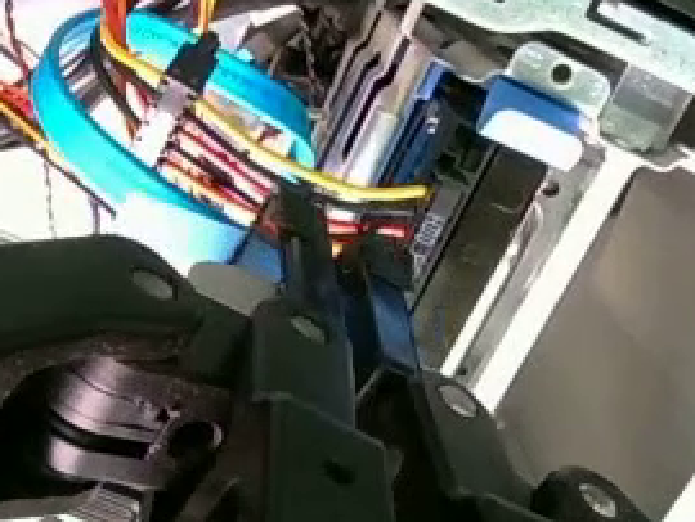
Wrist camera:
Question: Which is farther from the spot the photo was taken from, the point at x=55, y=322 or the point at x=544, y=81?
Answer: The point at x=544, y=81.

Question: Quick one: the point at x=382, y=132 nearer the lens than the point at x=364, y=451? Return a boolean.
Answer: False

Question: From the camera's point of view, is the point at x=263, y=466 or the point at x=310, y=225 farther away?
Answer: The point at x=310, y=225.

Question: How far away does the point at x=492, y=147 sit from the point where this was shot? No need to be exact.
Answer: Around 18 cm.

